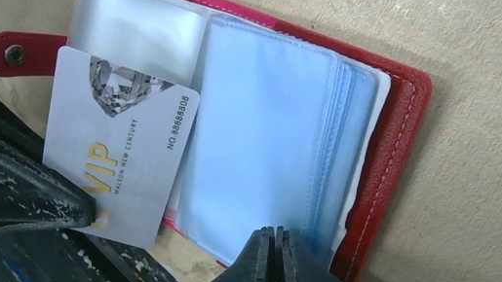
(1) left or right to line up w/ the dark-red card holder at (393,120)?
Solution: Right, I think.
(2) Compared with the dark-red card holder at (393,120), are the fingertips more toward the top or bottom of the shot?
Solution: The fingertips are closer to the bottom edge than the dark-red card holder at (393,120).
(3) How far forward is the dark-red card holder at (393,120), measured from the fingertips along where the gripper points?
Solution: Approx. 1.3 cm.
